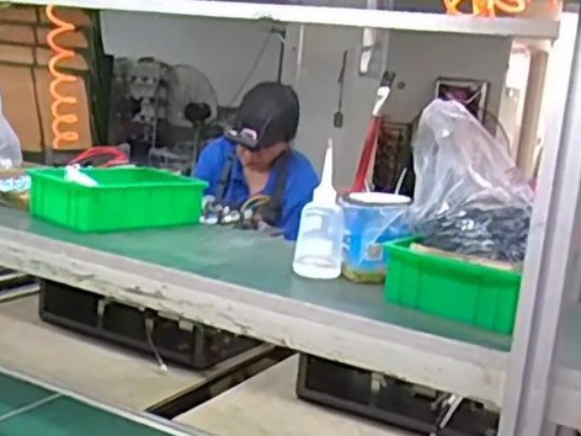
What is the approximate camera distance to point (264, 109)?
2.07m

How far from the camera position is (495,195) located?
93.8 cm

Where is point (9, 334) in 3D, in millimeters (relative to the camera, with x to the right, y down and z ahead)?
(-684, 283, 1897)

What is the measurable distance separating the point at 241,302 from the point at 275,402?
29.52 inches

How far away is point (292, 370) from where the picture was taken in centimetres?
174.9

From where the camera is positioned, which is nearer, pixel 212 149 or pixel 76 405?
pixel 76 405

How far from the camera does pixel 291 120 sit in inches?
82.28

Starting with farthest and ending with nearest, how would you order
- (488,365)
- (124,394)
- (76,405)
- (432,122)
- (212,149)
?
(212,149) → (124,394) → (76,405) → (432,122) → (488,365)

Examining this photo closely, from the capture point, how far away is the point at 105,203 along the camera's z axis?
1151 millimetres

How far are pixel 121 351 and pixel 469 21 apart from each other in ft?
3.54

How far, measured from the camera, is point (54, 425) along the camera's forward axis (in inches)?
56.00

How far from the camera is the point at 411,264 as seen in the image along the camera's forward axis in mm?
920

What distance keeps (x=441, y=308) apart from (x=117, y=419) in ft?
2.70

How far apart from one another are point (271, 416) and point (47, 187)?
66.3 centimetres

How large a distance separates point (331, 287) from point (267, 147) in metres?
1.15

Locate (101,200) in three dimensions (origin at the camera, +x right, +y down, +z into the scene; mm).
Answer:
(-280, -26, 1151)

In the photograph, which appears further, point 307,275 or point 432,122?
point 307,275

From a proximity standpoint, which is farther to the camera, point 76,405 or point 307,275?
point 76,405

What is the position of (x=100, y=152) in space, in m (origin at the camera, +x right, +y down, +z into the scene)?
(-0.485, -0.168, 1.978)

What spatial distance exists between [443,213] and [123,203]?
488 mm

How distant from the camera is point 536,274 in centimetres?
72.6

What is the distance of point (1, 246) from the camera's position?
112.4cm

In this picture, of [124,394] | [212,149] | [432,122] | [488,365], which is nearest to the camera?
[488,365]
